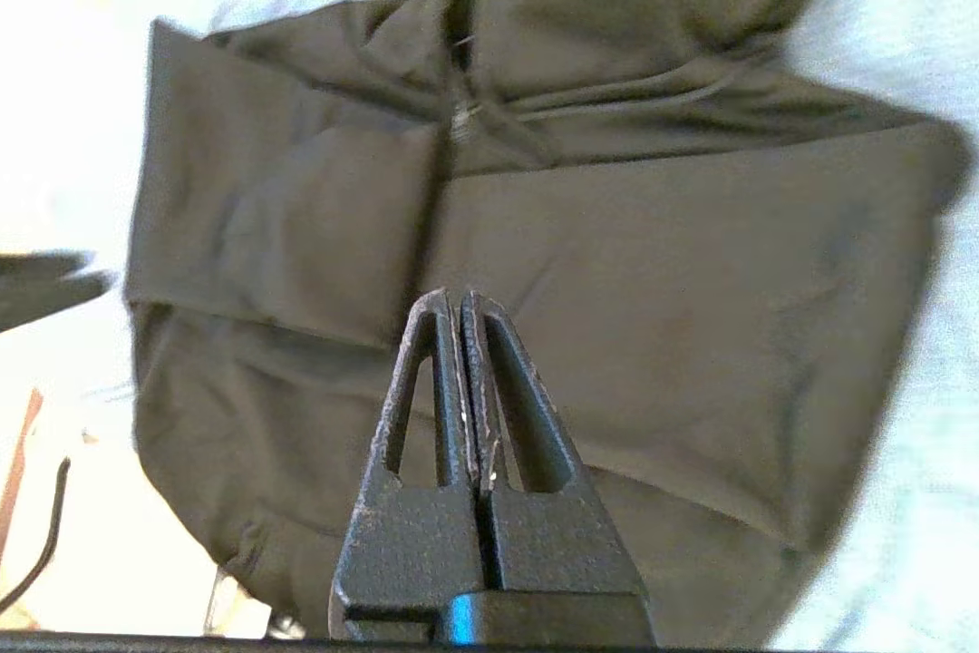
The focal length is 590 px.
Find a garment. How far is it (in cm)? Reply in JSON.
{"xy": [570, 155], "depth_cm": 39.6}
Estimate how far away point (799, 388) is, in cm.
32.4
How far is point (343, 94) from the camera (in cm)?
45.9
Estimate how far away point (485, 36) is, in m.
0.369
